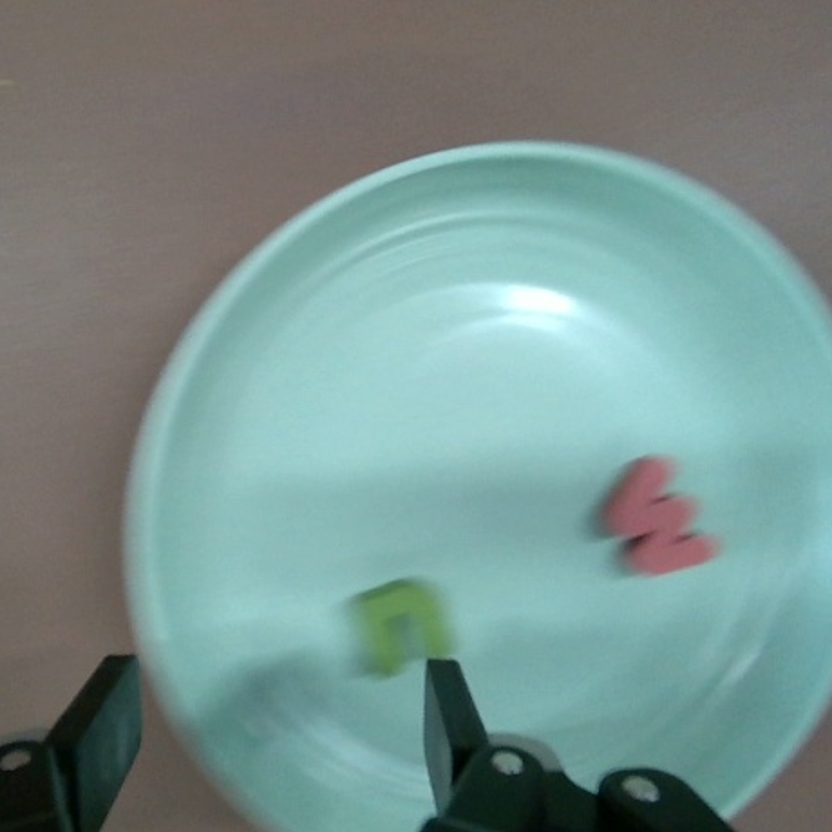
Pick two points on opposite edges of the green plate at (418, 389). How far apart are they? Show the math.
Physical size ~ 16.4 cm
Edge pixels: (445, 153), (537, 737)
Size in the image = sqrt((537 - 445)**2 + (737 - 153)**2) = 591 px
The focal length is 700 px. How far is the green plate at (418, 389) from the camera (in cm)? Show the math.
Distance from the camera = focal length * physical size / size in the image = 700 * 16.4 / 591 = 19.4 cm
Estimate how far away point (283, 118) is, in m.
0.192
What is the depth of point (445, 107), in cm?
19.6
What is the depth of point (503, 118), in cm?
19.7
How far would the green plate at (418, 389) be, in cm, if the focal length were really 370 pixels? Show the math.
Distance from the camera = focal length * physical size / size in the image = 370 * 16.4 / 591 = 10.3 cm
